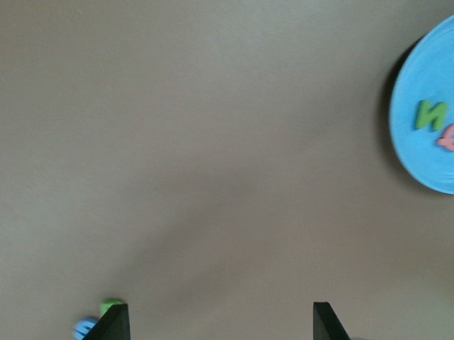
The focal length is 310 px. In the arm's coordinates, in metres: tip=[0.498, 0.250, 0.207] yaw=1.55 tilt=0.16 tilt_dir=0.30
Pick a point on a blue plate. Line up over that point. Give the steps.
Blue plate: at (451, 69)
Where the gripper would land: (221, 199)
Offset right in the picture ≈ 0.257 m
Offset up in the picture ≈ 0.144 m
Picture right, in the arm's axes = (cos(yaw), sin(yaw)) = (cos(1.55), sin(1.55)) = (0.021, 1.000)
Picture up, in the arm's axes = (-sin(yaw), cos(yaw)) = (-1.000, 0.021)
Move = offset right × picture right + offset up × picture up = 0.257 × (0.021, 1.000) + 0.144 × (-1.000, 0.021) = (-0.139, 0.260) m
Goal = tip + move = (0.498, 0.250) + (-0.139, 0.260) = (0.359, 0.510) m
Distance to move = √((-0.139)² + 0.260²) = 0.295 m
Lined up before the move (within 0.02 m)? 0.295 ≥ 0.02, so no
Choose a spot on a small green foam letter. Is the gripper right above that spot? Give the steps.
Small green foam letter: at (429, 115)
Where the gripper would land: (221, 199)
Offset right in the picture ≈ 0.234 m
Offset up in the picture ≈ 0.095 m
Picture right, in the arm's axes = (cos(yaw), sin(yaw)) = (cos(1.55), sin(1.55)) = (0.021, 1.000)
Picture up, in the arm's axes = (-sin(yaw), cos(yaw)) = (-1.000, 0.021)
Move = offset right × picture right + offset up × picture up = 0.234 × (0.021, 1.000) + 0.095 × (-1.000, 0.021) = (-0.090, 0.236) m
Goal = tip + move = (0.498, 0.250) + (-0.090, 0.236) = (0.408, 0.486) m
Distance to move = √((-0.090)² + 0.236²) = 0.253 m
Lined up (within 0.02 m)? 0.253 ≥ 0.02, so no
